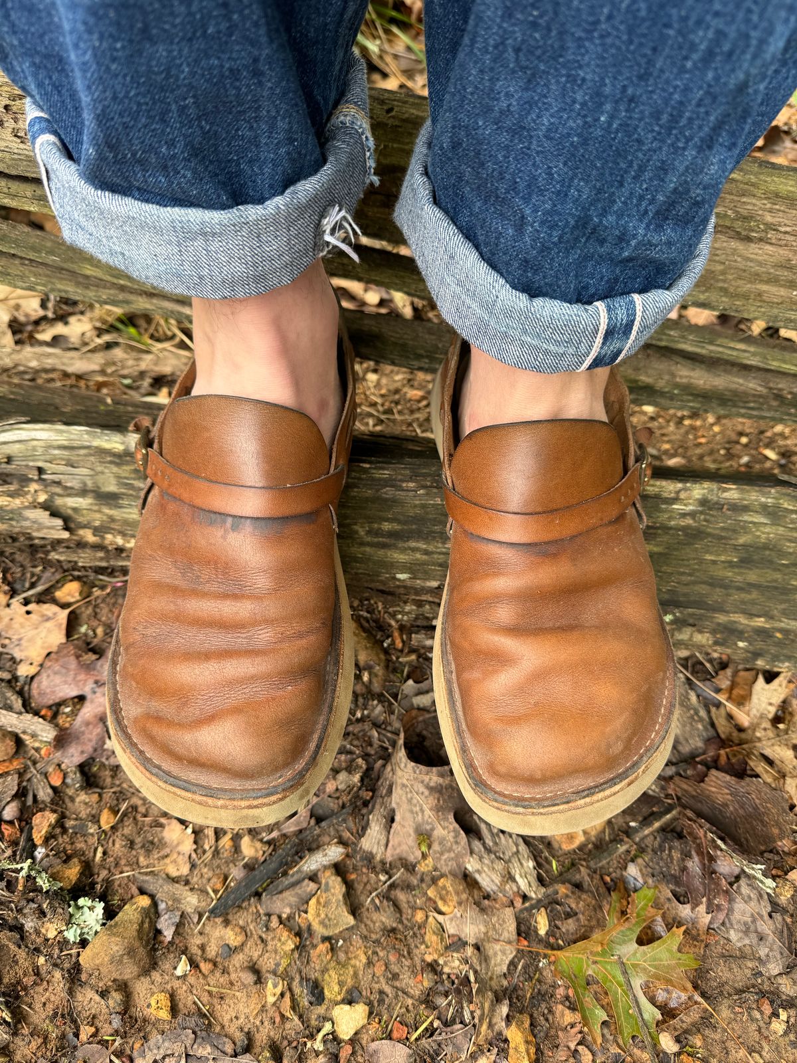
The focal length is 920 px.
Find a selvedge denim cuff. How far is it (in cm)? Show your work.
Position in the image: (216, 232)
Edges: (63, 232), (359, 196)
Size in the image = sqrt((359 - 63)^2 + (232 - 196)^2) = 298 px
Physical size: about 12.4 cm
Depth = focal length * physical size / size in the image = 920 * 12.4 / 298 = 38.3 cm
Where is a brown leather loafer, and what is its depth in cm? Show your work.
Position in the image: (236, 609)
Edges: (219, 826), (249, 401)
Size in the image = sqrt((249 - 219)^2 + (826 - 401)^2) = 426 px
Physical size: about 21.6 cm
Depth = focal length * physical size / size in the image = 920 * 21.6 / 426 = 46.6 cm
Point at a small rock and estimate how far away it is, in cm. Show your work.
Position in the image: (123, 943)
Edges: (100, 976), (153, 901)
Size in the image = sqrt((153 - 100)^2 + (976 - 901)^2) = 92 px
Physical size: about 4.8 cm
Depth = focal length * physical size / size in the image = 920 * 4.8 / 92 = 48.0 cm
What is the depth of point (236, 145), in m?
0.350
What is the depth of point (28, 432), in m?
0.582
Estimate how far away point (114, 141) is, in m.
0.339
